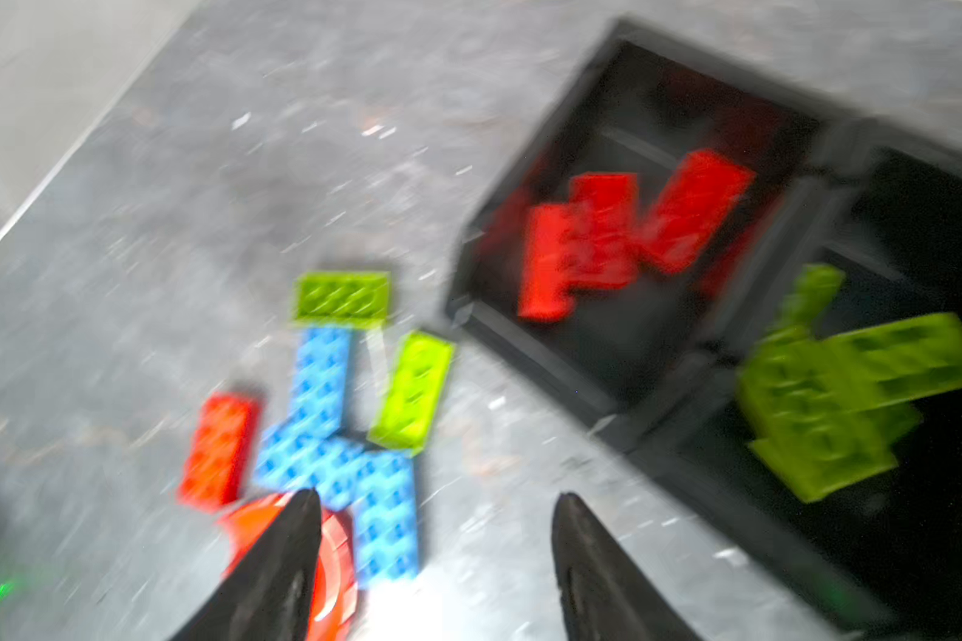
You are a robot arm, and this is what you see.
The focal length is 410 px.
Euclidean distance to the narrow green brick at (399, 430) from fingertips - 16.6 centimetres
Euclidean distance to the blue brick at (387, 502) from fingertips - 15.9 centimetres
